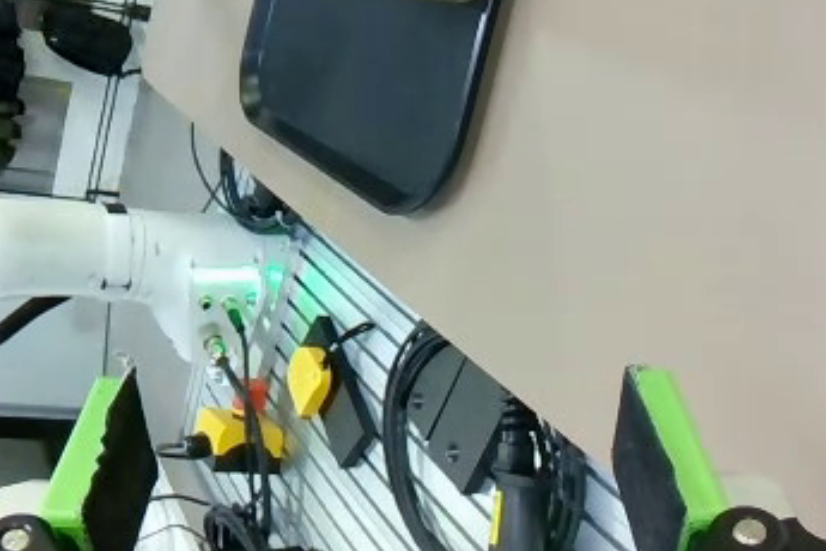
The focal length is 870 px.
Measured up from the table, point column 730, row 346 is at 0.0 cm.
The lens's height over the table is 28.0 cm.
